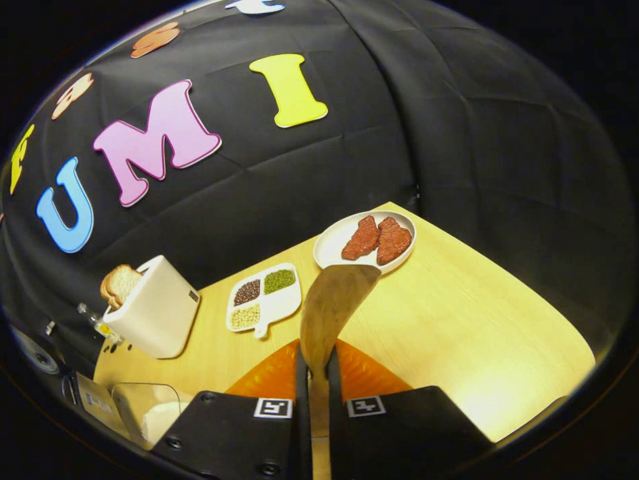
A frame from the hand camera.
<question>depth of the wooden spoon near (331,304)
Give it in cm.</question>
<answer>about 10.1 cm</answer>
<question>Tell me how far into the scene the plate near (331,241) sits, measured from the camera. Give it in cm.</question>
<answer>about 48.6 cm</answer>
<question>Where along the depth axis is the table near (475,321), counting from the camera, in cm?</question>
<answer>about 20.4 cm</answer>
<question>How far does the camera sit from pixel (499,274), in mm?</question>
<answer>about 240 mm</answer>
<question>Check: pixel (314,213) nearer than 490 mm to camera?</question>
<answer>no</answer>
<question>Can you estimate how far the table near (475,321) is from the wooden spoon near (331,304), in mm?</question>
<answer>about 232 mm</answer>
